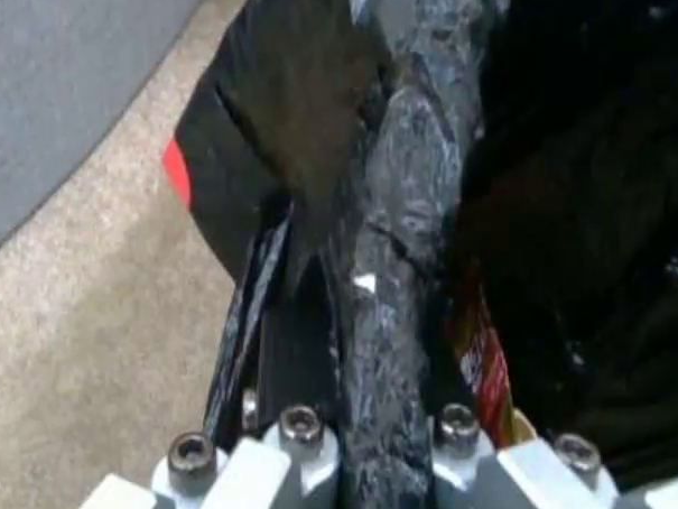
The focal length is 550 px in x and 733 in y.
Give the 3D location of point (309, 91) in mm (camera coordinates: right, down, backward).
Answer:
(-8, -31, -139)

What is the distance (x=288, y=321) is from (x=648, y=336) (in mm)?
195

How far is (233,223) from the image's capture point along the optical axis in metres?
0.186

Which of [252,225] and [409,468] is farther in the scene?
[252,225]

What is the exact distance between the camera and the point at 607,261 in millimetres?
244

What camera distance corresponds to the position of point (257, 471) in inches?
3.23

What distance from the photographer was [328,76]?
0.133 metres

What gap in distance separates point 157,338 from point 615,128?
35.7 centimetres

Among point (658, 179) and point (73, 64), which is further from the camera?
point (73, 64)

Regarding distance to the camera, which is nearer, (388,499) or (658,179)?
(388,499)

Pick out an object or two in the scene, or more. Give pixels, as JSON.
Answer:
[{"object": "trash bin", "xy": [429, 94]}]

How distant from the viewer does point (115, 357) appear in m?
0.434

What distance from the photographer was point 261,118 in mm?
157

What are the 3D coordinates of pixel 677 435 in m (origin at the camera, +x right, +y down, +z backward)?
(0.144, 0.058, -0.242)

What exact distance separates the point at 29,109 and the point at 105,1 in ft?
0.333

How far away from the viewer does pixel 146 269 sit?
0.477 metres

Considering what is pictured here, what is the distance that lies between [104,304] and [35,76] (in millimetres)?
150

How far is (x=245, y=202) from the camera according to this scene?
0.176 m
